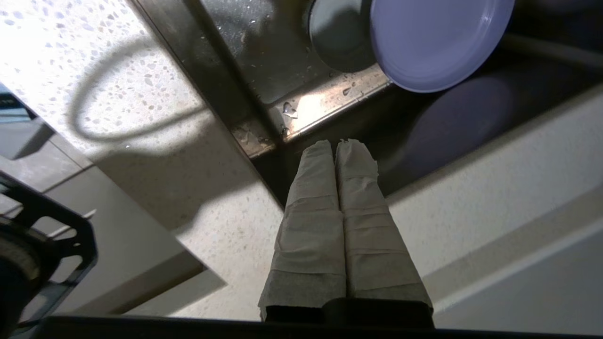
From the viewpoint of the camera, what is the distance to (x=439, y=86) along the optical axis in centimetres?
43.8

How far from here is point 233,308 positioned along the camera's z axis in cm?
34.6

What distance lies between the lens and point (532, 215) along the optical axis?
39.5 cm

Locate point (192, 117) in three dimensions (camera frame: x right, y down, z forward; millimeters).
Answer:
(-88, -43, 242)

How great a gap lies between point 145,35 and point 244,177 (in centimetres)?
13.3

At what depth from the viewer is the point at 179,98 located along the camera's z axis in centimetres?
23.2

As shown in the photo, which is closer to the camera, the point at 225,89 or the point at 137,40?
the point at 137,40

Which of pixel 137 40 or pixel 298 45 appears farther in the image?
pixel 298 45

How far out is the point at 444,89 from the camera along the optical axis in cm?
44.0

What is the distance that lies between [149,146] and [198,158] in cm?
3.9

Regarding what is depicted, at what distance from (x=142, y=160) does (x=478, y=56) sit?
448 mm

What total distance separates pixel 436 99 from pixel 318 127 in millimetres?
184

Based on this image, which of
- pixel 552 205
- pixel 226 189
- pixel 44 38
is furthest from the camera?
pixel 552 205

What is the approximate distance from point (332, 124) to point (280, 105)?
9.2 cm

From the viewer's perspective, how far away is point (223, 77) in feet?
1.380

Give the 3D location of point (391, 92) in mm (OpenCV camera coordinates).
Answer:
(144, -127, 493)

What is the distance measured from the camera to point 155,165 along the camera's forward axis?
0.252 metres

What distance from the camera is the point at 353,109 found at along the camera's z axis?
493mm

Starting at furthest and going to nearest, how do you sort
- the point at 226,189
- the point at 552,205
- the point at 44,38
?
the point at 552,205
the point at 226,189
the point at 44,38

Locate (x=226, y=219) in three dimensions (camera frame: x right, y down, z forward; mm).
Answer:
(-74, 47, 294)

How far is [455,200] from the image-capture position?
1.134 ft

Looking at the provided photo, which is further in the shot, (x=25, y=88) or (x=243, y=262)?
(x=243, y=262)

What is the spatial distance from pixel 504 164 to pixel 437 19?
0.723 feet
